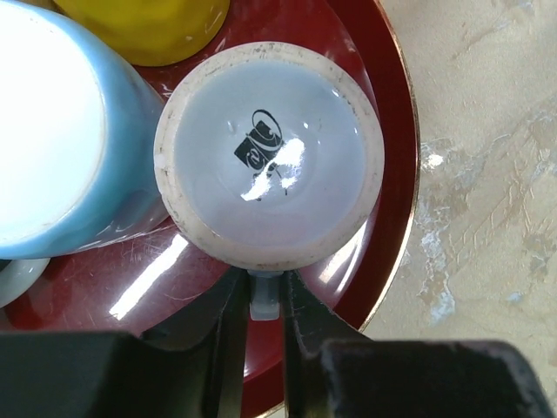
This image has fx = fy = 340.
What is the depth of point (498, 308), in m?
0.208
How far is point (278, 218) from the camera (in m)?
0.097
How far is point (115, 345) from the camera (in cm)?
3.3
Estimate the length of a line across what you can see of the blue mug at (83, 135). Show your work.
Physical size ≈ 7.2 cm
Opposite edges: (83, 29), (83, 249)
Size in the image = 249 - 29 = 220 px
